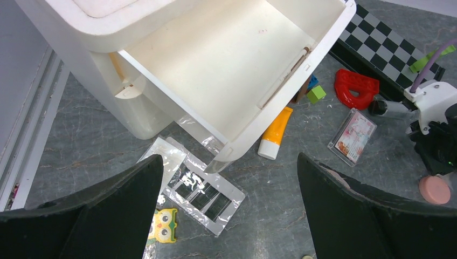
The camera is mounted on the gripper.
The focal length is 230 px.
(1) If the image is turned a quarter turn clockwise, does the yellow owl tile located at column 164, row 225 end up higher or lower than the lime-green cube located at column 316, row 94?
Solution: Higher
(2) In the camera image, with column numbers increasing leftward, does the lime-green cube located at column 316, row 94 have a smaller or larger column number than the gripper?
Solution: Smaller
(3) If I crop the image to keep only what lies right of the gripper, will the yellow owl tile located at column 164, row 225 still be in the crop?
Solution: No
